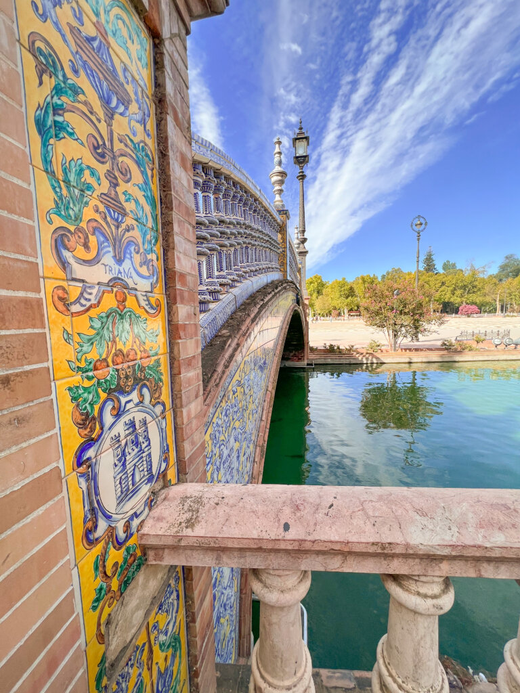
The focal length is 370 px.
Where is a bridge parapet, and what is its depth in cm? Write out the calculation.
Location: (231, 236)
Endpoints: (214, 334), (219, 149)
Size in pixels = sqrt((219 - 214)**2 + (334 - 149)**2) = 185 px
Actual size ~ 105.0 cm
Distance = focal length * actual size / size in pixels = 370 * 105.0 / 185 = 210.0 cm
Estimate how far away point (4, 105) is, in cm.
64.1
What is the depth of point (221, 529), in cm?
84.3
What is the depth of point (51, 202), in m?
0.701
